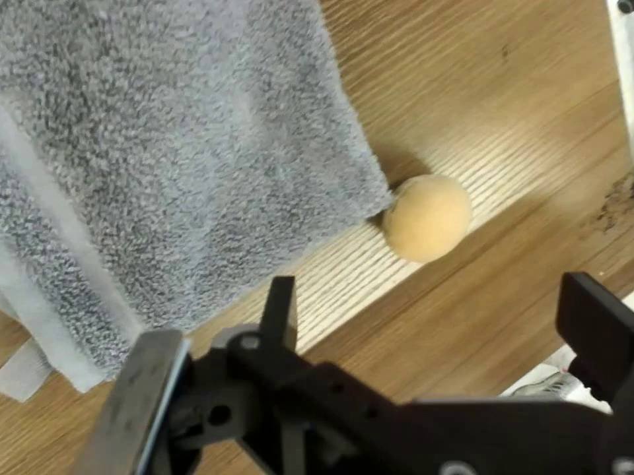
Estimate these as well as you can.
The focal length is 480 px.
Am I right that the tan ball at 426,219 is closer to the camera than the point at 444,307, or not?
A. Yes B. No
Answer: A. Yes
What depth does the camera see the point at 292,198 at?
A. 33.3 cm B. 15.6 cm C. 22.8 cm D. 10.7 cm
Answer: C. 22.8 cm
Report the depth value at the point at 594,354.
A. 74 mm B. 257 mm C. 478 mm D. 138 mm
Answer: D. 138 mm
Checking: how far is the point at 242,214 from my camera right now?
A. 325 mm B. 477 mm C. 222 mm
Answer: C. 222 mm
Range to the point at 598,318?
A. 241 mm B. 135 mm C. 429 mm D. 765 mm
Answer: B. 135 mm
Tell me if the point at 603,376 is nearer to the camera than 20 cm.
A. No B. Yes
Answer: B. Yes
